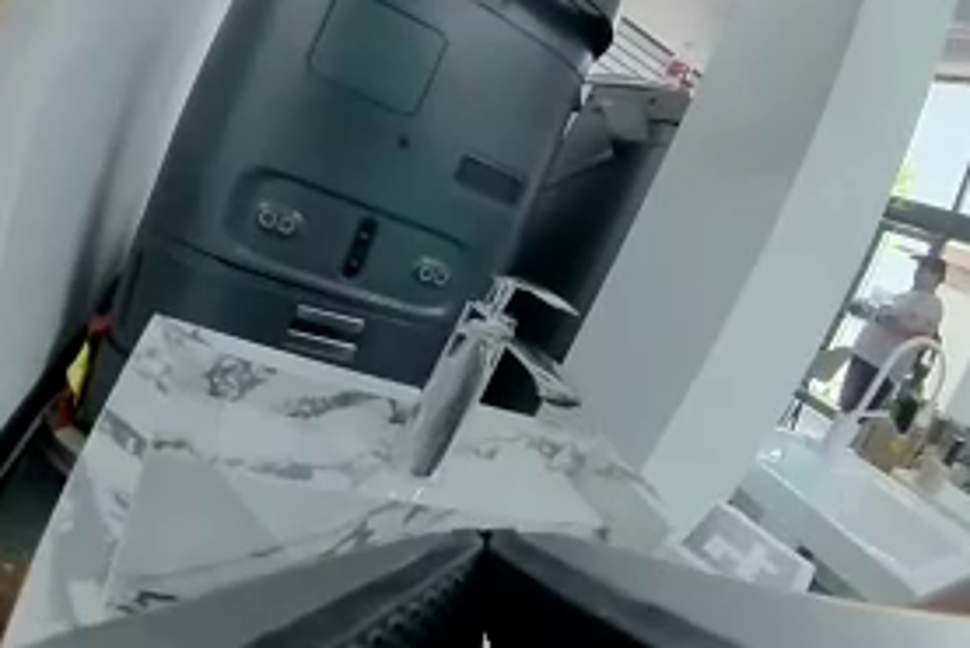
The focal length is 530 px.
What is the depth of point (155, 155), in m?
1.110
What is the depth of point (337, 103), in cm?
64.9
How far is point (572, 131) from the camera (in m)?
1.130
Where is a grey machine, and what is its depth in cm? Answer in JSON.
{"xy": [393, 127], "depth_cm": 68.3}
